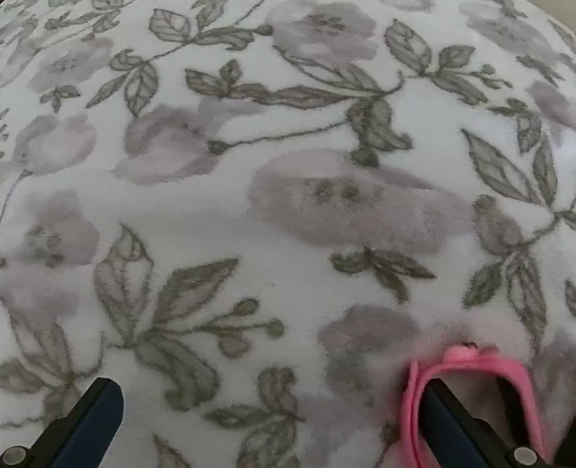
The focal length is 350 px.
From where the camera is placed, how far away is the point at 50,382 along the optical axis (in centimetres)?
10.9

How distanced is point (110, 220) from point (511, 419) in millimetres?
178

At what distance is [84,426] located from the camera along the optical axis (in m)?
0.071

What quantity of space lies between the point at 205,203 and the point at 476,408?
5.00 inches

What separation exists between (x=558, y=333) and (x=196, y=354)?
144 mm

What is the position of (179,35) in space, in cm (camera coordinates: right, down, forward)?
(-6.3, -12.5, 18.4)

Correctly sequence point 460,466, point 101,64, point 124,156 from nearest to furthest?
1. point 460,466
2. point 124,156
3. point 101,64

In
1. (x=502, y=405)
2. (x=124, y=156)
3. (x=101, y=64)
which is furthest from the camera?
(x=101, y=64)

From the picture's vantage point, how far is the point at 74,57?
0.190 metres

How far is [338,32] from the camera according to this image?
6.90 inches

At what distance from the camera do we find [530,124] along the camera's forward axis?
0.480ft

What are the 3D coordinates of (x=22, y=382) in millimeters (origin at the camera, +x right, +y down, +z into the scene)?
(-115, 60, 109)

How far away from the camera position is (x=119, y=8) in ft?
0.693

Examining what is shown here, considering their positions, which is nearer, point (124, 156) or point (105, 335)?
point (105, 335)

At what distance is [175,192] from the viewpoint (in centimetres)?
13.3

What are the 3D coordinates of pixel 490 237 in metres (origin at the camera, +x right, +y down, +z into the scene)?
(0.076, -0.001, 0.116)

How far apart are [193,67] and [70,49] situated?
121 millimetres

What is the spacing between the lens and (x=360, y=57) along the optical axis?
0.543ft

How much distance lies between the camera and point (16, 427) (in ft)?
0.332

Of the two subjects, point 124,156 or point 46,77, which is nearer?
point 124,156

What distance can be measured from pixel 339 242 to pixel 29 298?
135 mm

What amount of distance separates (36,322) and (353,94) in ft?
0.578

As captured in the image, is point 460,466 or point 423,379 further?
point 423,379
